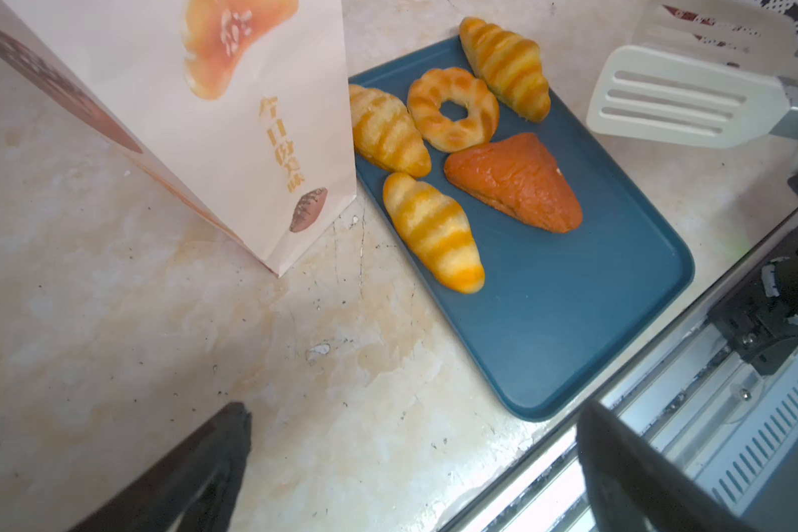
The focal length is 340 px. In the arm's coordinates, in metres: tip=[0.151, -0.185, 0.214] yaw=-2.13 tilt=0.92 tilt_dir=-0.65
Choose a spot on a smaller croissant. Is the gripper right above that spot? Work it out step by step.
Smaller croissant: pixel (503, 53)
Where the gripper would land: (378, 411)
Gap right in the image: about 0.126 m
Gap up in the image: about 0.342 m
Image right, in the arm's axes = (cos(yaw), sin(yaw)) = (cos(-2.13), sin(-2.13)) = (-0.531, -0.848)
Image up, in the arm's axes = (-sin(yaw), cos(yaw)) = (0.848, -0.531)
Move = gap right * image right + gap up * image up = 0.126 * (-0.531, -0.848) + 0.342 * (0.848, -0.531) = (0.223, -0.288) m
Goal = tip + move = (0.151, -0.185) + (0.223, -0.288) = (0.374, -0.473) m
Length of the move = sqrt(0.223^2 + (-0.288)^2) = 0.364 m
Lined up (within 0.02 m)? 0.364 >= 0.02, so no
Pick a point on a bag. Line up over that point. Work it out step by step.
Bag: pixel (179, 37)
Where the gripper would land: (378, 411)
Gap right in the image: about -0.084 m
Gap up in the image: about 0.115 m
Image right, in the arm's axes = (cos(yaw), sin(yaw)) = (cos(-2.13), sin(-2.13)) = (-0.531, -0.848)
Image up, in the arm's axes = (-sin(yaw), cos(yaw)) = (0.848, -0.531)
Move = gap right * image right + gap up * image up = -0.084 * (-0.531, -0.848) + 0.115 * (0.848, -0.531) = (0.142, 0.010) m
Goal = tip + move = (0.151, -0.185) + (0.142, 0.010) = (0.293, -0.175) m
Length of the move = sqrt(0.142^2 + 0.010^2) = 0.142 m
Lined up already (within 0.02 m)? 0.142 >= 0.02, so no
